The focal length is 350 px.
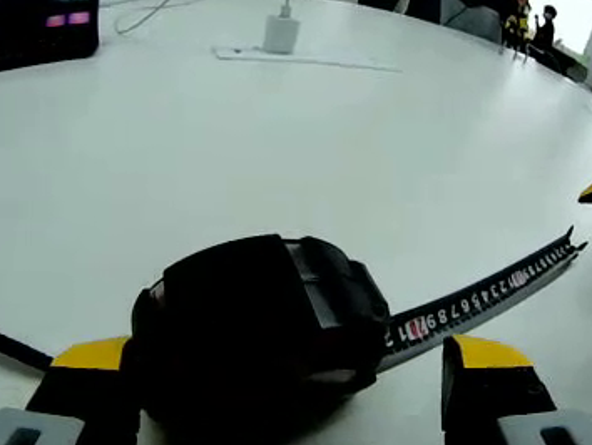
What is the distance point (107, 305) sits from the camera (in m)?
0.16

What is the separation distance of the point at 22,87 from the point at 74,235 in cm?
24.7

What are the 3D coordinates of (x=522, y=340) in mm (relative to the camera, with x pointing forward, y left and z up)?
(188, -146, -82)

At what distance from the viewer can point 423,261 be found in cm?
22.6

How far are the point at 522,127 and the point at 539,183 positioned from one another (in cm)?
18.4

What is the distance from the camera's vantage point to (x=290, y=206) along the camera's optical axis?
0.24m

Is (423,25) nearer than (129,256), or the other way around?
(129,256)

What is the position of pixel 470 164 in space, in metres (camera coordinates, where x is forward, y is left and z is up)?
(0.338, -0.185, 0.057)

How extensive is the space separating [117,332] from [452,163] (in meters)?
0.32

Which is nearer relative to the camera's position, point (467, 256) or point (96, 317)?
point (96, 317)

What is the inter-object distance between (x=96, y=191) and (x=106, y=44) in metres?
0.32

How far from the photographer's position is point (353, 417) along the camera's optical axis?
145 millimetres

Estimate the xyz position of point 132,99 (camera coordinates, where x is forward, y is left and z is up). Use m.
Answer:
(0.299, 0.158, 0.114)

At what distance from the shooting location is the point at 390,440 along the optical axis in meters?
0.14

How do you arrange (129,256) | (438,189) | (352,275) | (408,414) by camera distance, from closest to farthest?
(352,275)
(408,414)
(129,256)
(438,189)

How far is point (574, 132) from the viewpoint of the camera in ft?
1.85

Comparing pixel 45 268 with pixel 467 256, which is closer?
pixel 45 268

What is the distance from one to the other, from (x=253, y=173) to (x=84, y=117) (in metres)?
0.17

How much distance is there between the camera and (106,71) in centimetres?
33.4

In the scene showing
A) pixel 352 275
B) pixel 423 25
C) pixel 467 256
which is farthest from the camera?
pixel 423 25

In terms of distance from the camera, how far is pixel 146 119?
27.9 cm

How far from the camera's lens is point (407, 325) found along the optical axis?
0.18 metres

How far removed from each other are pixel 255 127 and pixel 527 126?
18.66 inches
